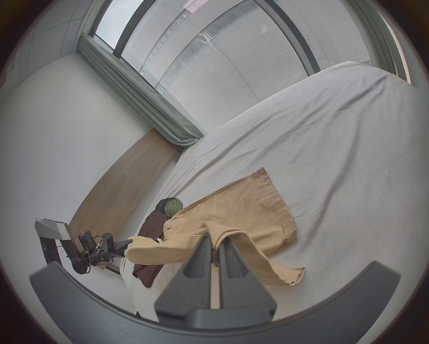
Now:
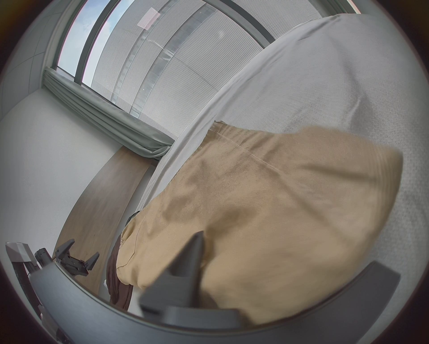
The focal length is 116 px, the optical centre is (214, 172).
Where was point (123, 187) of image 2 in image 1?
[150, 168]
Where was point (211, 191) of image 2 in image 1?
[255, 216]
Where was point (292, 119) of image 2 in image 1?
[296, 201]
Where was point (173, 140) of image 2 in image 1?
[201, 134]
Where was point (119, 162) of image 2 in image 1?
[149, 143]
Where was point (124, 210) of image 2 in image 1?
[147, 188]
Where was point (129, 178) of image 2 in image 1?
[155, 160]
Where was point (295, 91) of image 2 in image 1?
[306, 183]
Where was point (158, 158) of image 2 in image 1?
[184, 147]
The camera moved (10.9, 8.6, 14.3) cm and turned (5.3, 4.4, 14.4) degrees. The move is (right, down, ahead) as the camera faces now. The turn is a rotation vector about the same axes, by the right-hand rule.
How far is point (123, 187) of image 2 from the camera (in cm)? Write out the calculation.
Same point in image 1: (150, 168)
Lens distortion: too large to triangulate
Depth: about 86.8 cm
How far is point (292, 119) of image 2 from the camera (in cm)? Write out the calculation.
Same point in image 1: (296, 201)
Lens distortion: too large to triangulate
Depth: about 8.5 cm
